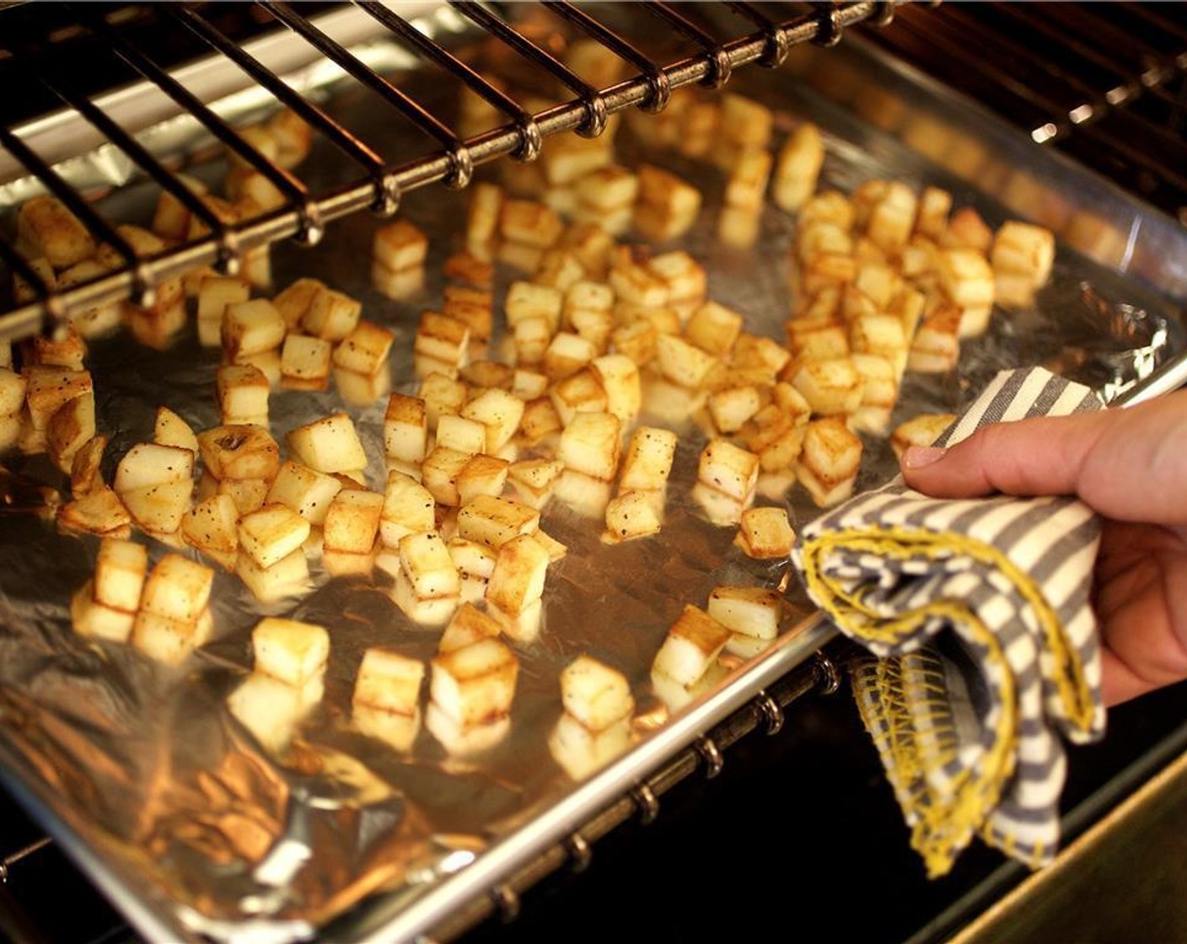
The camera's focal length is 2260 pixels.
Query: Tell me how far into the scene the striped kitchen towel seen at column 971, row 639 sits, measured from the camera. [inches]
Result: 39.8 inches
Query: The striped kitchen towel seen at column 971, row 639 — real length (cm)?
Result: 22.0 centimetres
